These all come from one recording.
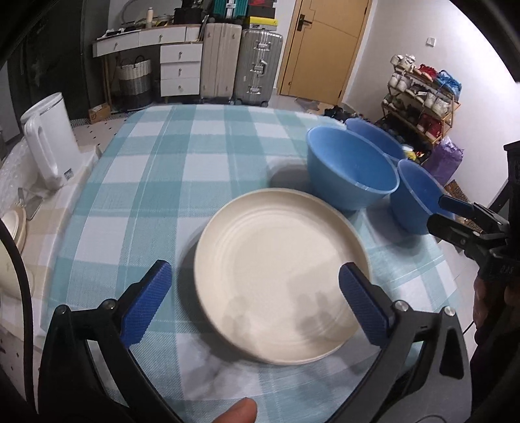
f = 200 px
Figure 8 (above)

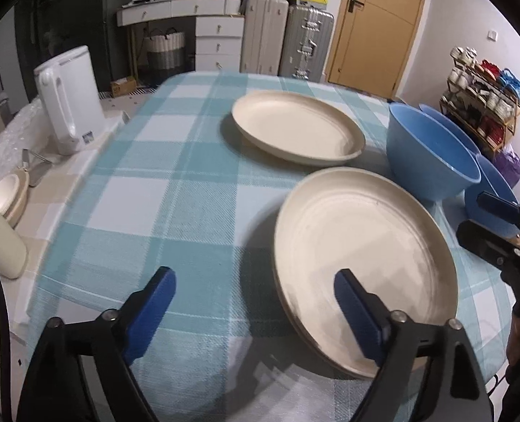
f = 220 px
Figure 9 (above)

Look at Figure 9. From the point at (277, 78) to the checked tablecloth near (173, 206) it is 52.0 cm.
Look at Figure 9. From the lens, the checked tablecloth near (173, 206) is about 23.0 cm away.
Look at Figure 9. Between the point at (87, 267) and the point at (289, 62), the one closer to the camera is the point at (87, 267).
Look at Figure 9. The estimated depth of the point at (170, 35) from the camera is 136.2 cm.
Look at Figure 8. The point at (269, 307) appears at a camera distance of 21.9 cm.
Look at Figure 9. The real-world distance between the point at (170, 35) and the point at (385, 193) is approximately 210.4 cm.
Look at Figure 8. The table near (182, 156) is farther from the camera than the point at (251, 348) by 23.1 cm.
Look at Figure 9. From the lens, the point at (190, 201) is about 23.7 cm away.
